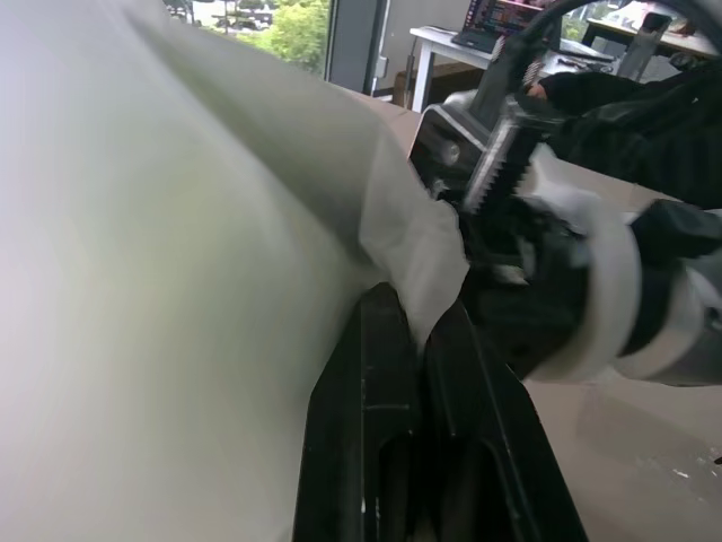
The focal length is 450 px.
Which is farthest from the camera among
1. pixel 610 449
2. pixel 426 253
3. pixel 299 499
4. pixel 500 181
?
pixel 610 449

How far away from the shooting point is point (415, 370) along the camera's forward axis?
2.55 inches

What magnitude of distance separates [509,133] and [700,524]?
22.7 centimetres

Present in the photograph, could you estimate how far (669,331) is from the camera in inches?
5.54

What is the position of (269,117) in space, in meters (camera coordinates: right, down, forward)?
(-0.018, -0.031, 0.089)

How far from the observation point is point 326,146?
8.9 cm

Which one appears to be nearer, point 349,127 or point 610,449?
point 349,127

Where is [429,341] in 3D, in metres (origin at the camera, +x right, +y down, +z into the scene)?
(0.010, 0.011, 0.069)

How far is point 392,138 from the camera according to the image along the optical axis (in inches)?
3.57

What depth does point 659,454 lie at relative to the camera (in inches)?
9.46

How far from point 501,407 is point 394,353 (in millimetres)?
16

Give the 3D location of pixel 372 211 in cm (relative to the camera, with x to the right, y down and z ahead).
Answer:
(0.2, -1.2, 8.6)

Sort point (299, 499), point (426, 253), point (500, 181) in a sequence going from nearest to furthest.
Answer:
1. point (299, 499)
2. point (426, 253)
3. point (500, 181)

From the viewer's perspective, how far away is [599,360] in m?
0.140

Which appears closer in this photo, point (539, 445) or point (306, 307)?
point (539, 445)

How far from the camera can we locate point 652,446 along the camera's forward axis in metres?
0.244

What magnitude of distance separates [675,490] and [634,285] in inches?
6.39

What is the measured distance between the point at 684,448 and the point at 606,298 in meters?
0.182

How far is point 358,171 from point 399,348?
3.9cm

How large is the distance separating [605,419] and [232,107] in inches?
10.25

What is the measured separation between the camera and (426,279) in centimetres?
7.6

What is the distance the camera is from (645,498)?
0.219 meters

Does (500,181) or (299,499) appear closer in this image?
(299,499)
